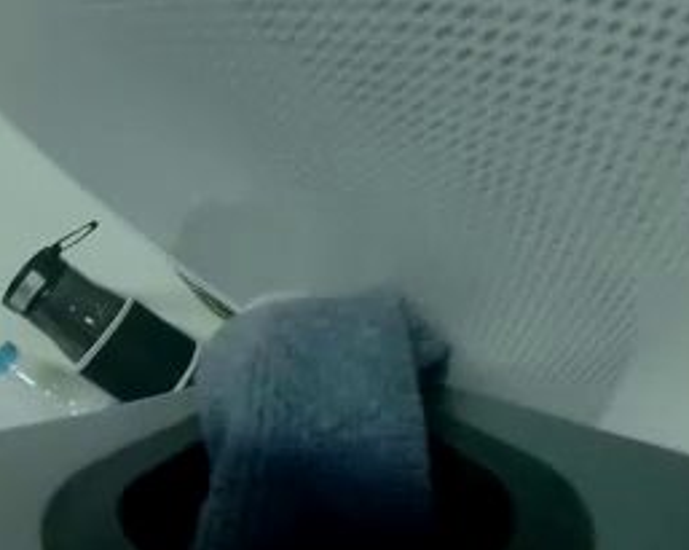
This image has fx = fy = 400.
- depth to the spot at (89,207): 0.44 m
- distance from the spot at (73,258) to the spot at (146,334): 0.14 m
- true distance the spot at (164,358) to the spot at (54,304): 0.12 m
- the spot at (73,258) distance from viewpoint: 0.42 m
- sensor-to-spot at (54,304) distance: 0.34 m
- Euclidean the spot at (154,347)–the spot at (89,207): 0.20 m
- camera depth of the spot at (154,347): 0.38 m
